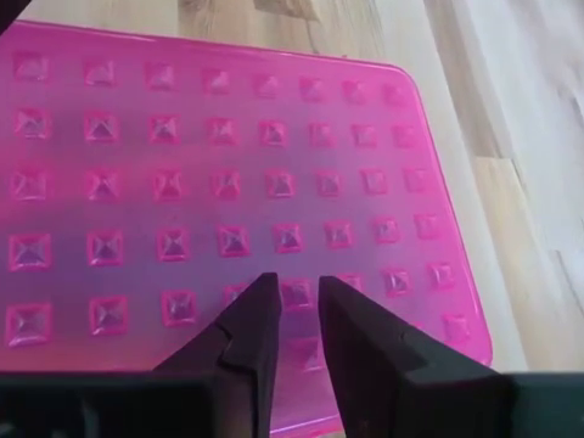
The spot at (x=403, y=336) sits 7.1 cm from the camera.
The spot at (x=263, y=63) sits 14.6 cm from the camera.
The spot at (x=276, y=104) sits 14.4 cm from the camera.
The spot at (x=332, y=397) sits 11.2 cm from the camera.
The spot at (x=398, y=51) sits 21.6 cm from the camera.
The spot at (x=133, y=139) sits 11.9 cm from the camera.
